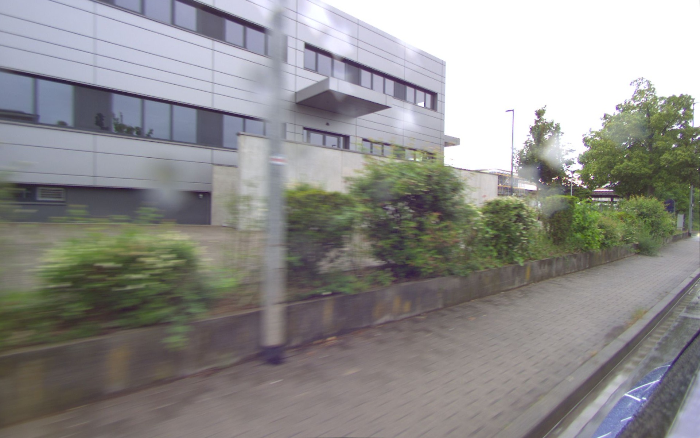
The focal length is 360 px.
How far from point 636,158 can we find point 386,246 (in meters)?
31.1

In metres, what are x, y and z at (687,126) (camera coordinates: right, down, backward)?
(23.93, -5.95, -25.34)

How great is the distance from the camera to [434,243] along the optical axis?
218 inches

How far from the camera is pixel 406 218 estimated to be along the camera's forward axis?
4.44m

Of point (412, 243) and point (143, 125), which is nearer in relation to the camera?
point (412, 243)

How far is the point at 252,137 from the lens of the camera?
42.8 ft

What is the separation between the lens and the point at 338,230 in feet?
12.8

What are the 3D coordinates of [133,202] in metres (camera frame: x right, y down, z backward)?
(-7.79, -0.42, -13.33)

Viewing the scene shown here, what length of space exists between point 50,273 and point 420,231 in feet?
12.1

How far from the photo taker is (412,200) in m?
4.94

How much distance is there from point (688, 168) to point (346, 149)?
1007 inches

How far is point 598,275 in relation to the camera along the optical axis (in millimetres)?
8424

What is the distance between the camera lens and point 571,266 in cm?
856

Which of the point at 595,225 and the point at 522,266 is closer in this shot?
the point at 522,266

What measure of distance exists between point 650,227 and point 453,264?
14.9 meters

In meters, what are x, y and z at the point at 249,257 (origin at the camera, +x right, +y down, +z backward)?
(-0.96, 0.41, -3.63)

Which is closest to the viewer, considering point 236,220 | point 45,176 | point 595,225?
point 236,220

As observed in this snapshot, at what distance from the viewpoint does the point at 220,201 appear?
11.6 feet

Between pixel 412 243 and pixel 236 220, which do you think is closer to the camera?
pixel 236 220

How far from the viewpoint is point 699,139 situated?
2525 cm

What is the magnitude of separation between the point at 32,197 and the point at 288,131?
12.8 metres

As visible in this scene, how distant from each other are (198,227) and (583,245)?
9.63m

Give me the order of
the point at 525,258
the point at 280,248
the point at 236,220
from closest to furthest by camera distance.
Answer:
the point at 280,248 < the point at 236,220 < the point at 525,258
